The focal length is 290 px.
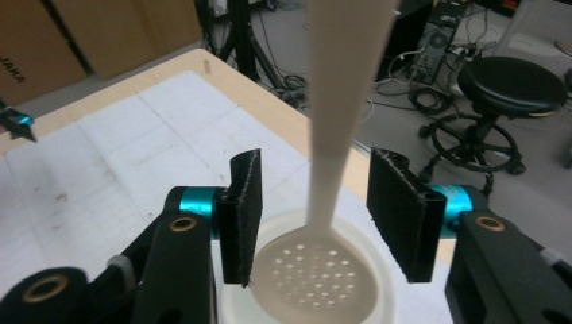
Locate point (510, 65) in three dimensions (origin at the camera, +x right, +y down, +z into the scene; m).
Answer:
(0.770, -0.329, 0.996)

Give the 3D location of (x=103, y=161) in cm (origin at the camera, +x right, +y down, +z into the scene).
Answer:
(-32.0, 0.0, 51.1)

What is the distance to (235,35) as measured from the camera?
146.3cm

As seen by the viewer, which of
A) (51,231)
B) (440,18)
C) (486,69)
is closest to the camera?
(51,231)

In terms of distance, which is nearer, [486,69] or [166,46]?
[486,69]

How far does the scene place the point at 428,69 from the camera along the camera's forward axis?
1.618 meters

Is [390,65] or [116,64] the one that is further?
[116,64]

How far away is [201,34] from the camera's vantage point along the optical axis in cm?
208.6

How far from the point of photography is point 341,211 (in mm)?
430

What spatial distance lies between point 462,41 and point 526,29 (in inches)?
22.37

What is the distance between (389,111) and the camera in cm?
159.2

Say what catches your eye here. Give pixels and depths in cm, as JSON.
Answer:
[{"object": "brown cardboard box", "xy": [26, 51], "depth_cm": 154.3}]

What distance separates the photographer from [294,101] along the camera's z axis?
1.564m

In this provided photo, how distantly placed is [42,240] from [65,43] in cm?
170.6

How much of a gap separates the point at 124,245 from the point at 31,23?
1.741 meters

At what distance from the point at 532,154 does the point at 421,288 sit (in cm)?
144.8

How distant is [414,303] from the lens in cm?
34.4

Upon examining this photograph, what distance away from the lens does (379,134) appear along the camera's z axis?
1490mm
